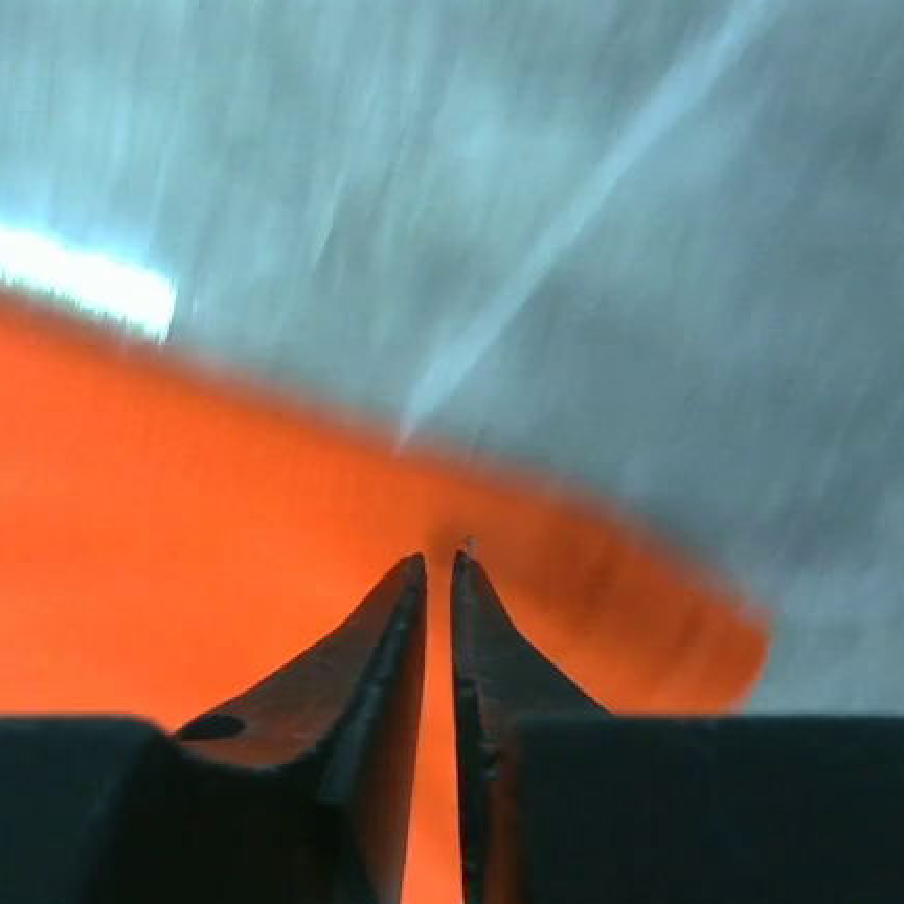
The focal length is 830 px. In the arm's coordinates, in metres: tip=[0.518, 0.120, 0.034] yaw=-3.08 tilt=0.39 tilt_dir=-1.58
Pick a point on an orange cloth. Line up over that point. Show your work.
Orange cloth: at (38, 520)
Where the gripper would land: (438, 540)
Error right in the image ≈ -0.076 m
Error up in the image ≈ 0.007 m
Image right, in the arm's axes = (cos(yaw), sin(yaw)) = (cos(-3.08), sin(-3.08)) = (-0.998, -0.062)
Image up, in the arm's axes = (-sin(yaw), cos(yaw)) = (0.062, -0.998)
Move = error right · image right + error up · image up = -0.076 · (-0.998, -0.062) + 0.007 · (0.062, -0.998) = (0.076, -0.002) m
Target = tip + move = (0.518, 0.120) + (0.076, -0.002) = (0.594, 0.118) m
Distance to move = √(0.076² + (-0.002)²) = 0.076 m
Lined up to begin with (within 0.02 m)? 0.076 ≥ 0.02, so no
